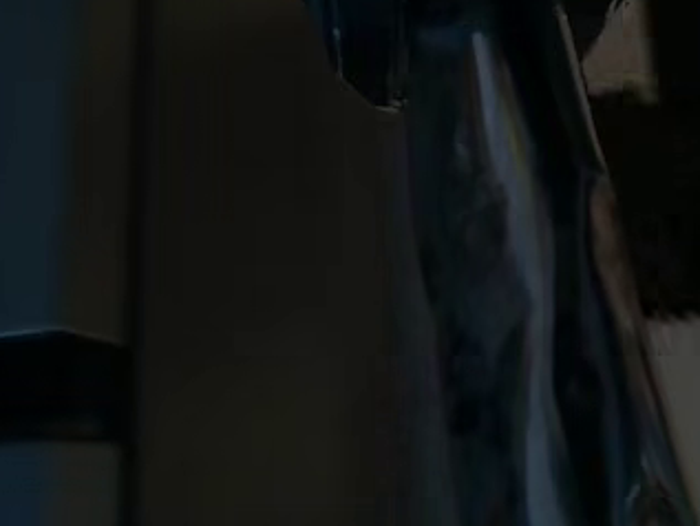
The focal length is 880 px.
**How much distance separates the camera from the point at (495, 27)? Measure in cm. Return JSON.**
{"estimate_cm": 6.9}

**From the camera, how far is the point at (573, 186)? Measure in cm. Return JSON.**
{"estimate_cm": 6.3}

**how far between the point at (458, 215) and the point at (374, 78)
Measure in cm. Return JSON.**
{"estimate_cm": 2.2}

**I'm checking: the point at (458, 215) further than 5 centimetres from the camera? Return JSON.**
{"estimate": true}

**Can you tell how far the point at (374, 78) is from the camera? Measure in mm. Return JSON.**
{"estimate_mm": 84}

